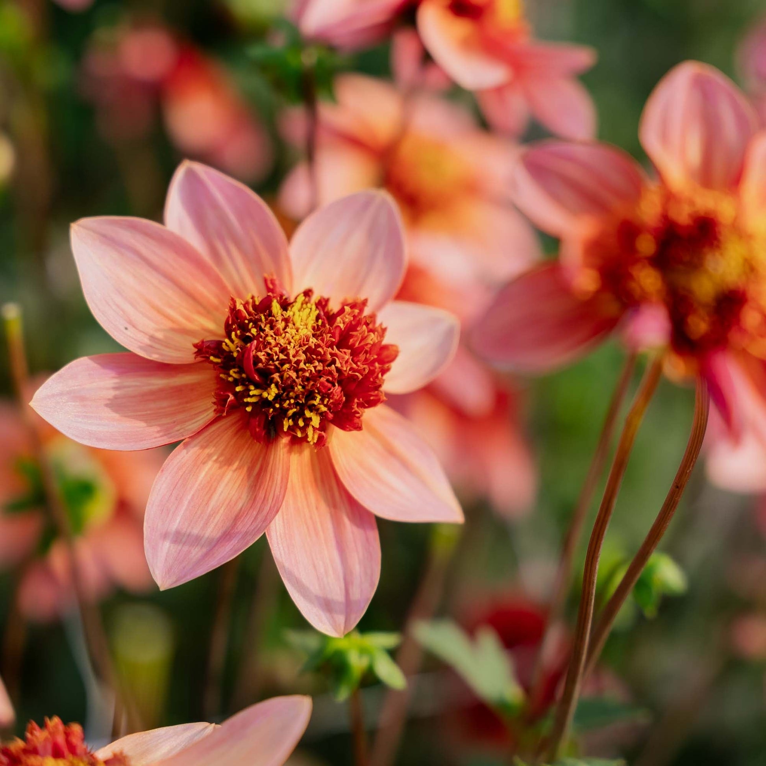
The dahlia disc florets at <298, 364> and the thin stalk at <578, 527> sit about 7.0 centimetres from each other.
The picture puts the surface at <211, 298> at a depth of 25.4 centimetres.
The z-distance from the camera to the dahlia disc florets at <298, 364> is 24.9 centimetres.
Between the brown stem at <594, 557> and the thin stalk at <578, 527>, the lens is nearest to the brown stem.
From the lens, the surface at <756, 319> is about 29.9 centimetres away.
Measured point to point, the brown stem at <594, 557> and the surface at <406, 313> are 7.3 centimetres apart.
